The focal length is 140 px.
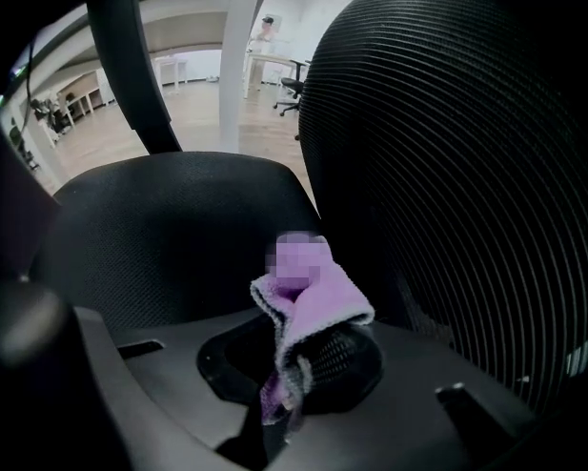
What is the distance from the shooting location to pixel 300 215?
0.157m

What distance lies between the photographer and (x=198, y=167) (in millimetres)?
133

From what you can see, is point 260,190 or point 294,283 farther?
point 260,190

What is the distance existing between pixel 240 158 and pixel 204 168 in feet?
0.147

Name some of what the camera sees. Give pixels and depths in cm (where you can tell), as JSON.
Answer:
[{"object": "purple cloth", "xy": [308, 308], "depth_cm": 7.8}, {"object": "backrest", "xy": [459, 183]}, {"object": "seat", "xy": [164, 230], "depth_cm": 9.9}]

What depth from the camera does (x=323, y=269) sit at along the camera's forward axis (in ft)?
0.324

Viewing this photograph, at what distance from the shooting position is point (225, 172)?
14.3 centimetres

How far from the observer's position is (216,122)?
43.97 inches

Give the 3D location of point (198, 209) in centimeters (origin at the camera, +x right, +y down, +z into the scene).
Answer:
(-8.7, -2.4, 11.7)

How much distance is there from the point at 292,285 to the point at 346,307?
40 mm

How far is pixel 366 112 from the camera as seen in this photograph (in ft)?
0.193

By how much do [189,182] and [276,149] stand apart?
1.122 metres

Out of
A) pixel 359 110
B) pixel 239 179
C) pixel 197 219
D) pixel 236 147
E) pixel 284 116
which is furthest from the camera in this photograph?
pixel 284 116

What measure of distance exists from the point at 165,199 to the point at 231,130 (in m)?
0.334

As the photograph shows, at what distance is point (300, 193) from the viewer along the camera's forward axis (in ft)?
0.571

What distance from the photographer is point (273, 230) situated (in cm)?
13.6

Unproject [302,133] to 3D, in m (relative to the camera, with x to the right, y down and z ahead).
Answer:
(0.009, -0.115, 0.142)

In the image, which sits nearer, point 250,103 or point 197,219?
point 197,219
